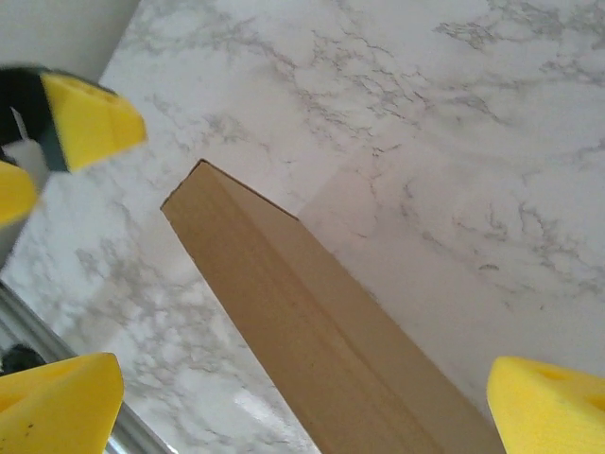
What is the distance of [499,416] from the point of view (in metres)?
0.089

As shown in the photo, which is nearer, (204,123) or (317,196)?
(317,196)

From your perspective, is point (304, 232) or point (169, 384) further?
point (169, 384)

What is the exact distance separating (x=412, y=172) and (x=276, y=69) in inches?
9.32

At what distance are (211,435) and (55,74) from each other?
354 millimetres

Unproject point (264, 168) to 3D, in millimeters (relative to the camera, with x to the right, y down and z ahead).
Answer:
(-46, -74, 447)

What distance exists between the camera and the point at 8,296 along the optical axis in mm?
609

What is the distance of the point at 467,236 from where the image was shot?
330 mm

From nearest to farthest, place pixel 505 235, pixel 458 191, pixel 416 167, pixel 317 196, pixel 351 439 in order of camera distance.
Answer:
pixel 351 439 → pixel 505 235 → pixel 458 191 → pixel 416 167 → pixel 317 196

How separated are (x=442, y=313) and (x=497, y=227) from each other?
8.9 centimetres

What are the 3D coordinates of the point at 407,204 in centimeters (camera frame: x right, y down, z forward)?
(10.2, -2.5, 36.1)

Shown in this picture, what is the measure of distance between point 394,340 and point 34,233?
63.2 centimetres

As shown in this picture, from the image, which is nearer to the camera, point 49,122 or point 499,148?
point 49,122

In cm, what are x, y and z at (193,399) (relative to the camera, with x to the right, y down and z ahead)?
(-12.0, 18.6, 40.7)

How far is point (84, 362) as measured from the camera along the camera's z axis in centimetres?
8.3

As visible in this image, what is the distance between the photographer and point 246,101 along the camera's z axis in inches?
19.26

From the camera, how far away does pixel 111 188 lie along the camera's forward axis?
56.4cm

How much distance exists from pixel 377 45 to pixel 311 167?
0.160 metres

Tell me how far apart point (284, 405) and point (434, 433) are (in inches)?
8.75

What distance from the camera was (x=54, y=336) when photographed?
1.753 feet

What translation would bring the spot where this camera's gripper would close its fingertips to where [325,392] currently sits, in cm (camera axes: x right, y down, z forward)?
(1.1, 4.5, 9.2)

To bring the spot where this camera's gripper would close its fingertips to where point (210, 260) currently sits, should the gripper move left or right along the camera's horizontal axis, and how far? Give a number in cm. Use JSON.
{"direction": "left", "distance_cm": 5.9}

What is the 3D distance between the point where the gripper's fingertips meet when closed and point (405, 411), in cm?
10.0

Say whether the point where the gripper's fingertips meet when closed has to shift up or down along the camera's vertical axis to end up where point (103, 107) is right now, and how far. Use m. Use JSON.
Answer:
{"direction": "up", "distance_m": 0.108}

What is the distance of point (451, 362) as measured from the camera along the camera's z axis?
310 millimetres

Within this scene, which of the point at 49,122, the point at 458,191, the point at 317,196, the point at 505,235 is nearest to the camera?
the point at 49,122

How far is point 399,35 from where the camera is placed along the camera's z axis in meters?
0.414
